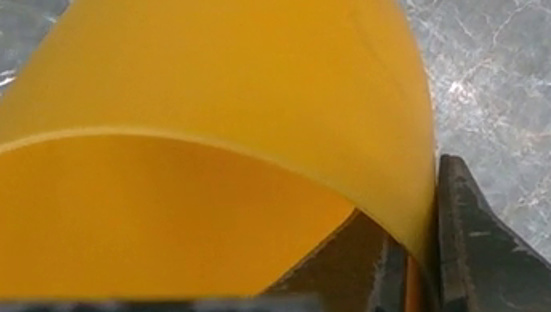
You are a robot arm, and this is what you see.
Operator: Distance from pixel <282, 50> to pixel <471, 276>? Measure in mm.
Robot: Roughly 44 millimetres
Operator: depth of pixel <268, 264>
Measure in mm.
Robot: Roughly 158 millimetres
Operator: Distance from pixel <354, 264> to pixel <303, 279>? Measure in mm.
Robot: Roughly 7 millimetres
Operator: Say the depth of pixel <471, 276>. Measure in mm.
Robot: Roughly 81 millimetres
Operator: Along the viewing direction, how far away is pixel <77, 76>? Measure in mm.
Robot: Roughly 104 millimetres
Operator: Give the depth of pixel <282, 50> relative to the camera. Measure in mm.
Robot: Roughly 105 millimetres
